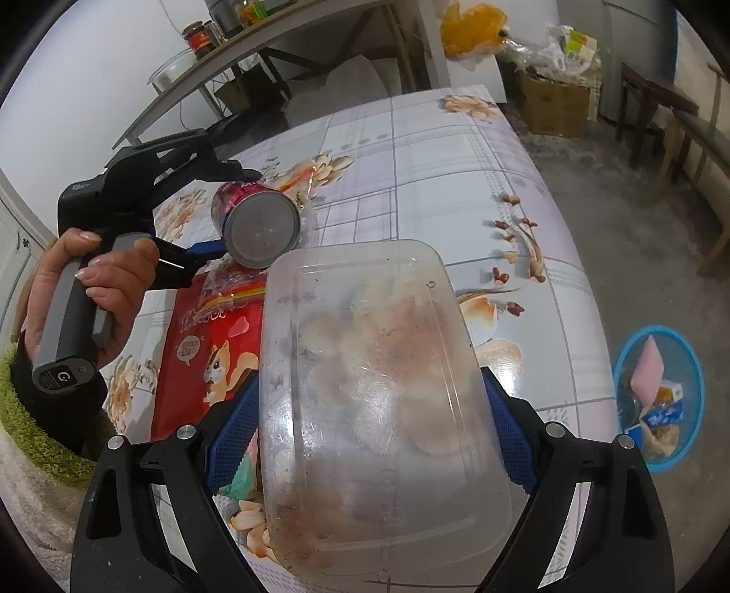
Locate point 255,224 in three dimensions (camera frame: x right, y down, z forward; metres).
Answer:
(-0.088, -0.057, 0.193)

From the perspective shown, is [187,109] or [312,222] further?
[187,109]

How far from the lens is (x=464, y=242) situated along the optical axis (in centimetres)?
18.1

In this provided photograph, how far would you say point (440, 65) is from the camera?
98.1 cm

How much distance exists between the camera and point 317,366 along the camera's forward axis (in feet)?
0.314

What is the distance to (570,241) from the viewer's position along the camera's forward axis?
0.606 feet

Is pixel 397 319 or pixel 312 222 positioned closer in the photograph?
pixel 397 319

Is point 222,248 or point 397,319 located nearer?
point 397,319

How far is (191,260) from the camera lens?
8.68 inches

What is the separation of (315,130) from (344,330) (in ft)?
1.292

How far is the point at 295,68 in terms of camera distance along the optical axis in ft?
3.936

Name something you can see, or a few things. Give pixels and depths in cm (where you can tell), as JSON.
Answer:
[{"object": "blue bin", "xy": [657, 397]}, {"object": "clear plastic food container", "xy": [379, 402]}, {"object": "red snack bag", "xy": [215, 351], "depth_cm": 20.0}]

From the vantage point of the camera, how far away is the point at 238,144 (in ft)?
2.733

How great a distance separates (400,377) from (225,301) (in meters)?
0.184

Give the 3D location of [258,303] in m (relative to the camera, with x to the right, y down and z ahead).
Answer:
(-0.090, 0.003, 0.208)

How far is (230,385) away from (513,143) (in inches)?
14.03

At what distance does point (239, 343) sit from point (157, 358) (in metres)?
0.133

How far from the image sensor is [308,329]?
10.4 centimetres
